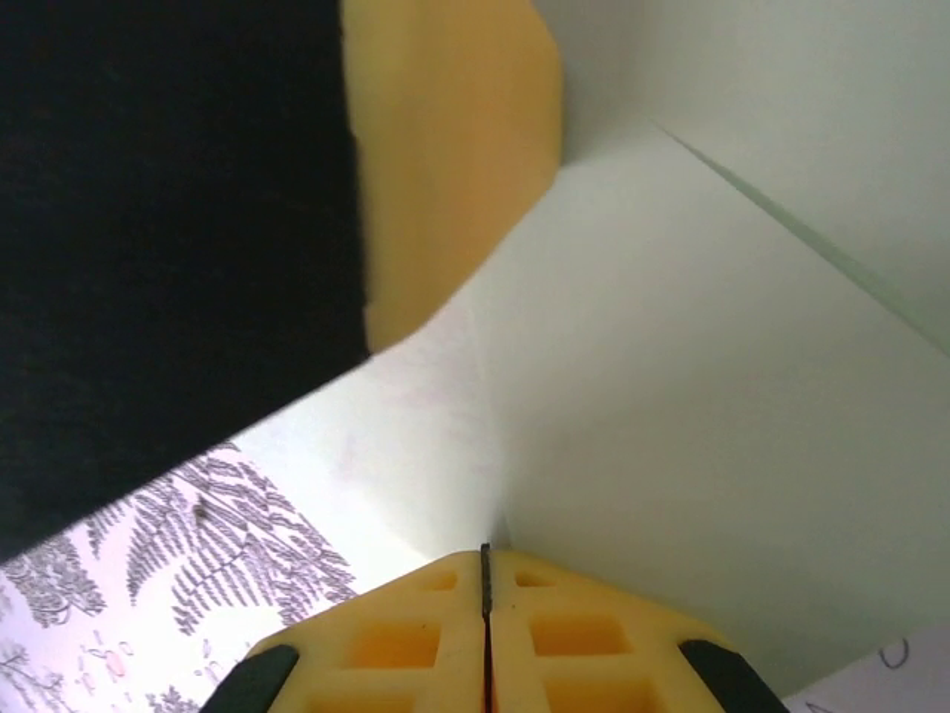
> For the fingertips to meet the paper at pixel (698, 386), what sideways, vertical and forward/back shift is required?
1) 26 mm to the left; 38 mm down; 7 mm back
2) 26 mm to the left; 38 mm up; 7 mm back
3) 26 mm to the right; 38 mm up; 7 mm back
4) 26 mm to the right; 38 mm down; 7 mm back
3) 26 mm to the right; 38 mm up; 7 mm back
